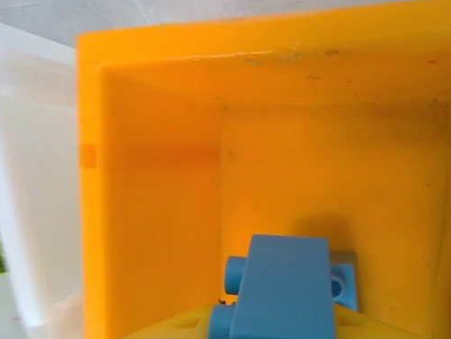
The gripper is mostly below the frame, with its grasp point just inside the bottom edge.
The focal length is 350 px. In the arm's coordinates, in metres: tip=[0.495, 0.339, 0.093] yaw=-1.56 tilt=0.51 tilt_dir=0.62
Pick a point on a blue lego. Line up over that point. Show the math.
Blue lego: at (280, 324)
Going straight down, the gripper lands at: (268, 323)
Gap right in the picture: about 0.011 m
Gap up in the picture: about 0.012 m
Picture right, in the arm's axes = (cos(yaw), sin(yaw)) = (cos(-1.56), sin(-1.56)) = (0.011, -1.000)
Picture up, in the arm's axes = (-sin(yaw), cos(yaw)) = (1.000, 0.011)
Move = gap right * picture right + gap up * picture up = 0.011 * (0.011, -1.000) + 0.012 * (1.000, 0.011) = (0.012, -0.011) m
New position = tip + move = (0.495, 0.339) + (0.012, -0.011) = (0.507, 0.328) m
Distance to move = sqrt(0.012^2 + (-0.011)^2) = 0.016 m
Lined up already (within 0.02 m)? 0.016 < 0.02, so yes
